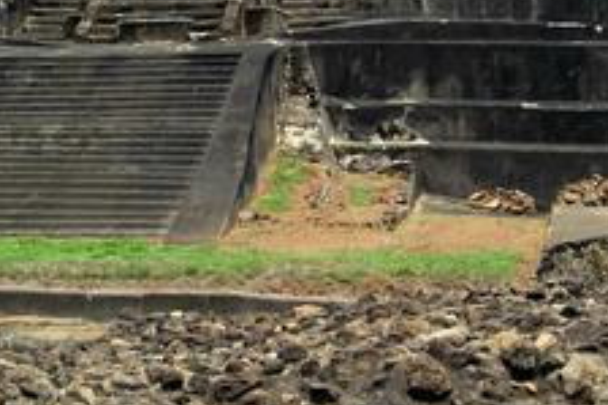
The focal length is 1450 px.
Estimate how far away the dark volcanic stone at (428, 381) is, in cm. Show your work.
Edges: (403, 378), (451, 378)
Physical size: about 20.4 cm
Apparent size = 451 - 403 = 48 px
Depth = focal length * physical size / apparent size = 1450 * 20.4 / 48 = 616.2 cm
